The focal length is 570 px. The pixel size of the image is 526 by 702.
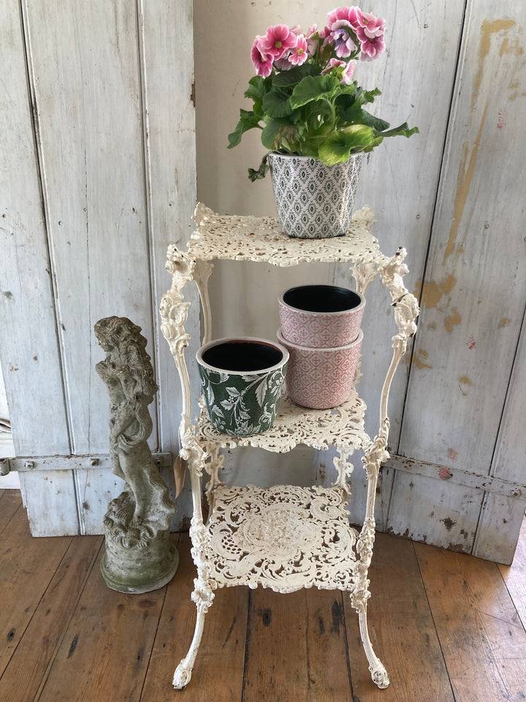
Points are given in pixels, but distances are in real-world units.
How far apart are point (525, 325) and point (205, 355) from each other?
2.45 ft

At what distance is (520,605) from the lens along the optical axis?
4.65 feet

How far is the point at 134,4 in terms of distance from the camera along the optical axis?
3.83 feet

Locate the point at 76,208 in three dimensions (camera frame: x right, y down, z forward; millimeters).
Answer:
(-426, -326, 1311)

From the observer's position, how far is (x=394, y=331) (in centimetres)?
144

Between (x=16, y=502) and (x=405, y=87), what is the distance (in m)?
1.54

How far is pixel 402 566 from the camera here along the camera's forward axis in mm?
1529

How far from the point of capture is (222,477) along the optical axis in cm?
169

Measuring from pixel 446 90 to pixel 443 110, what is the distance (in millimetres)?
40

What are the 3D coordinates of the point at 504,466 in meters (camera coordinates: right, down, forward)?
(0.61, 0.29, 1.45)

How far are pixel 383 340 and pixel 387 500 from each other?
0.46 m

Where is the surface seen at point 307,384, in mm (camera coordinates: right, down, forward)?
(88, 65, 1125)

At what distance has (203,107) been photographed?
134cm

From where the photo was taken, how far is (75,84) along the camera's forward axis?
3.99 feet

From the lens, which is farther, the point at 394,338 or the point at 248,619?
the point at 248,619

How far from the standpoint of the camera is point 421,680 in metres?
1.24

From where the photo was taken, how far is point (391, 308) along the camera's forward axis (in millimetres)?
1423

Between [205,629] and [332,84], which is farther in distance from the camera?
[205,629]

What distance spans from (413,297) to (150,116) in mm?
708

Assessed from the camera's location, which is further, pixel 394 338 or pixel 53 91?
pixel 53 91

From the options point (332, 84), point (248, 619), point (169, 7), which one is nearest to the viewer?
point (332, 84)

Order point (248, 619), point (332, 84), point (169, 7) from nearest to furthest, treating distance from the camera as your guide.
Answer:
point (332, 84) < point (169, 7) < point (248, 619)

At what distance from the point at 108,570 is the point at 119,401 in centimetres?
46
